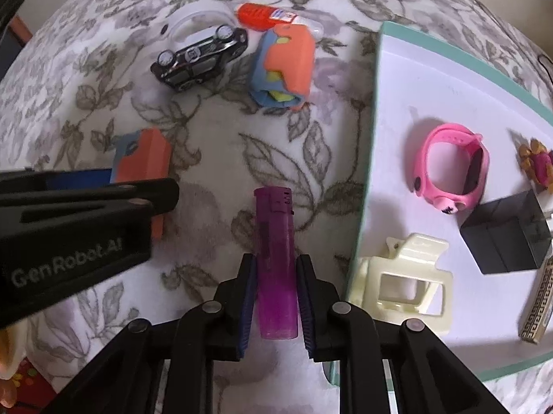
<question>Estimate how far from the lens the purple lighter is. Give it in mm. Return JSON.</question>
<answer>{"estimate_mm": 120}</answer>
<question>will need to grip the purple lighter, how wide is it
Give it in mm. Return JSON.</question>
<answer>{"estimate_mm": 18}</answer>
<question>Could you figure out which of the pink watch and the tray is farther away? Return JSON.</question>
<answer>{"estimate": "tray"}</answer>
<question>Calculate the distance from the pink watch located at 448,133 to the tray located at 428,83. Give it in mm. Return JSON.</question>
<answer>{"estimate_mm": 55}</answer>
